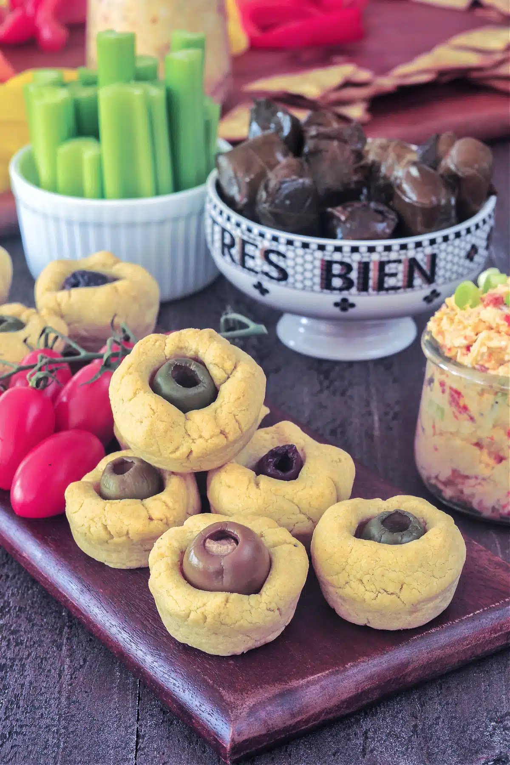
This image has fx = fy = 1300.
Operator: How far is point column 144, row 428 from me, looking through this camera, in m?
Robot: 0.418
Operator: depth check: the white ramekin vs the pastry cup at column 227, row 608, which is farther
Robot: white ramekin
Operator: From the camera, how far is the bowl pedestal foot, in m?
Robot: 0.566
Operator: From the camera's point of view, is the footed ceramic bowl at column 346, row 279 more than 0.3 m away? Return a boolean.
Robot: true
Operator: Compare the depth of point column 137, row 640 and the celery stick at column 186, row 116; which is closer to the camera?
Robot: point column 137, row 640
